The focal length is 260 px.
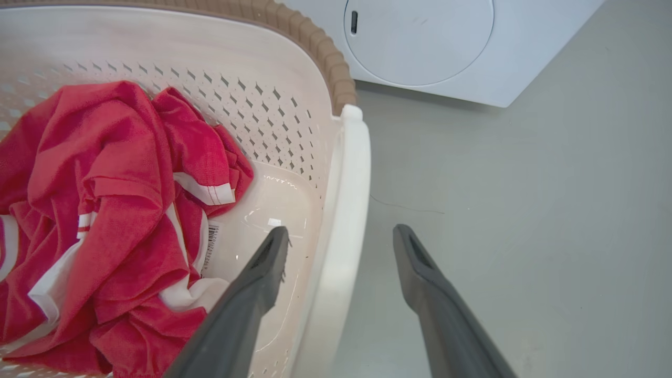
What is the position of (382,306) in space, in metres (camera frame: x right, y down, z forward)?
(0.039, 0.084, 0.222)

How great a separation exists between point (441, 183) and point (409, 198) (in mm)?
36

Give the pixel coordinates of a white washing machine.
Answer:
(420, 42)

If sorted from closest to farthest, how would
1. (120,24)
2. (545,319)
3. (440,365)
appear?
(440,365)
(120,24)
(545,319)

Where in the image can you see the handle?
[347, 199]

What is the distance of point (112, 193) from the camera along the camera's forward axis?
0.546 ft

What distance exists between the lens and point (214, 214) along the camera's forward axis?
22.9 cm

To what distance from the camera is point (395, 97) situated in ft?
0.886

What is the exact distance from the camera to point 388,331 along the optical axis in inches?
8.55

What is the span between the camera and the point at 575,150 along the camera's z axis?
0.256 metres

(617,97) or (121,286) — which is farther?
(617,97)

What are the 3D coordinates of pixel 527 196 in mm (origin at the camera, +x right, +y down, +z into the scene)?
(186, -13, 248)

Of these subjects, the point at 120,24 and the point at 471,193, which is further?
the point at 471,193

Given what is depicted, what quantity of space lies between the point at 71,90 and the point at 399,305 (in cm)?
30.9

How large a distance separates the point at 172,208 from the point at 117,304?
0.239ft

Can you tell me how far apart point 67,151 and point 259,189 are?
137 mm

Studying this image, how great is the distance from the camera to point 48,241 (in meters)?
0.177

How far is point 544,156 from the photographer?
0.842 ft

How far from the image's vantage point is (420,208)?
244 mm
